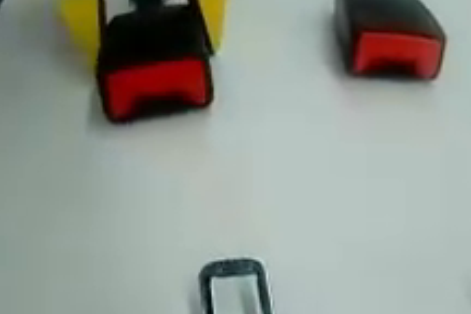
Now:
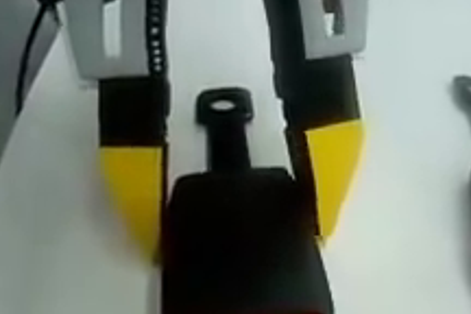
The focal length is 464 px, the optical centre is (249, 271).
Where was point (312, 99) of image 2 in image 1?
out of view
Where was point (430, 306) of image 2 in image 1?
[299, 84]
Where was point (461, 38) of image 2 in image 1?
out of view
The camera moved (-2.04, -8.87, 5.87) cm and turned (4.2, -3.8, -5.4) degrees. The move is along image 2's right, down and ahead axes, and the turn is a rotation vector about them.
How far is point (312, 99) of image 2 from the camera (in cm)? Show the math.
Match in image 1: out of view, so can't triangulate
Estimated depth ≈ 14.2 cm
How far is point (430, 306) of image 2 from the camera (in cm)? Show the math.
Match in image 1: (299, 84)
Lens distortion: too large to triangulate
Estimated depth ≈ 16.7 cm
